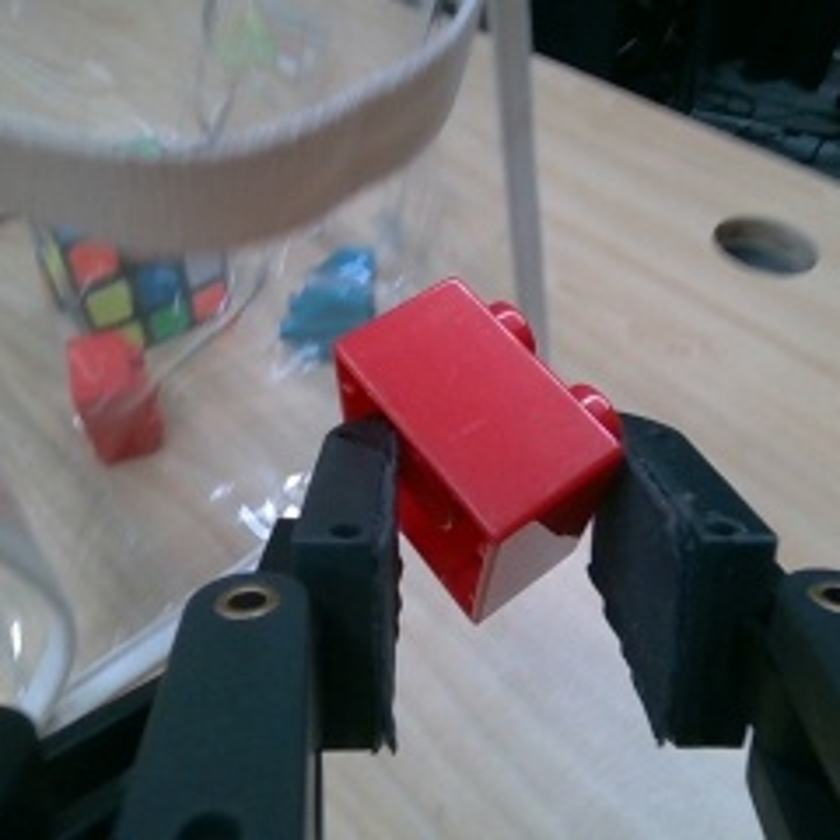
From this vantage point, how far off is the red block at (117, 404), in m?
I'd say 0.244 m.
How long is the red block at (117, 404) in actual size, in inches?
Estimated 1.7 in.
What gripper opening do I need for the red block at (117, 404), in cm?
2.4 cm
